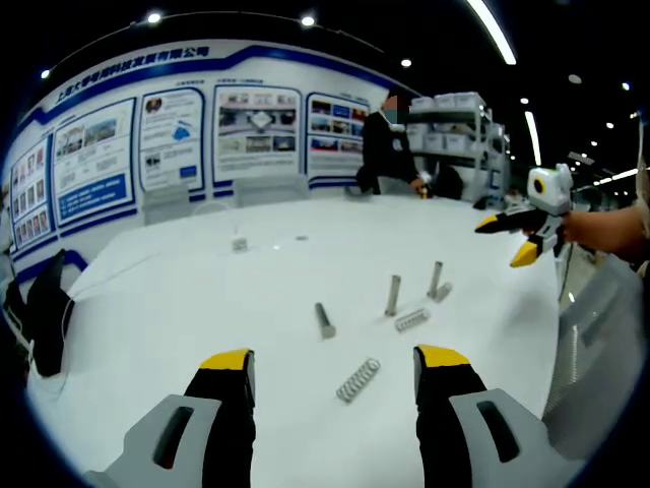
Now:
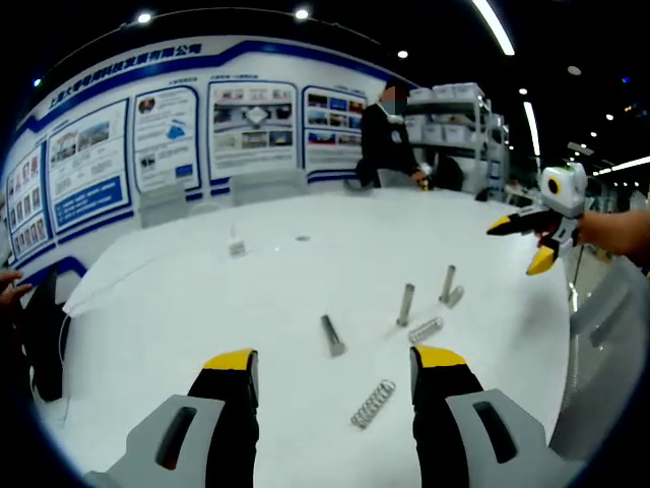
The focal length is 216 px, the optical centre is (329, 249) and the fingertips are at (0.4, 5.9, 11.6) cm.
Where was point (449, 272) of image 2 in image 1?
[436, 269]
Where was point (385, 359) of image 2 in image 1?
[372, 341]
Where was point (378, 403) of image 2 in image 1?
[363, 379]
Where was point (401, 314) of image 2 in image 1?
[389, 305]
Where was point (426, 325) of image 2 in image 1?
[412, 315]
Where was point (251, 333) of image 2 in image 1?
[247, 325]
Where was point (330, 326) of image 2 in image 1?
[323, 312]
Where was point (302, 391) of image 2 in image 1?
[293, 368]
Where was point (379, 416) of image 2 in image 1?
[364, 392]
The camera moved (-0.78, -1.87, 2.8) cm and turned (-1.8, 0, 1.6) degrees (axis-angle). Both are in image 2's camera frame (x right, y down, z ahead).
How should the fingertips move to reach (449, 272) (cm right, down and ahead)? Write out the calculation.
Same point in image 1: (436, 269)
Lens distortion: too large to triangulate
Depth ≈ 27.0 cm
Right of the camera ≈ 16.9 cm
Down from the camera ≈ 3.4 cm
Offset = (right, down, depth) - fingertips = (16.9, 3.4, 27.0) - (0.4, 5.9, 11.6) = (16.5, -2.5, 15.4) cm
Between the fingers? no
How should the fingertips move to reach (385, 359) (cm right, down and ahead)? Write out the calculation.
Same point in image 1: (372, 341)
Lens distortion: too large to triangulate
Depth ≈ 20.5 cm
Right of the camera ≈ 6.0 cm
Down from the camera ≈ 11.8 cm
Offset = (right, down, depth) - fingertips = (6.0, 11.8, 20.5) - (0.4, 5.9, 11.6) = (5.6, 5.9, 8.9) cm
Between the fingers? no
